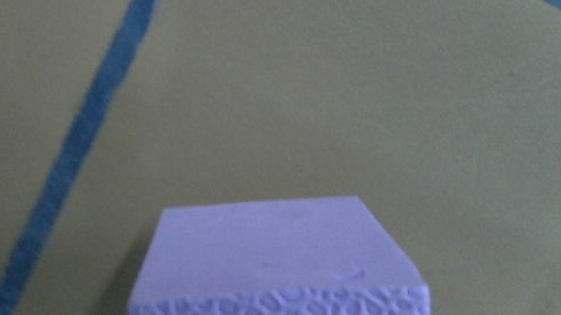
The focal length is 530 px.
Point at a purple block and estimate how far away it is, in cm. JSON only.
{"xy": [288, 291], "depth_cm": 10.5}
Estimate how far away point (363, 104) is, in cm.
18.9
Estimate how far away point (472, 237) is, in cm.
19.3
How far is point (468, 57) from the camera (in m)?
0.19
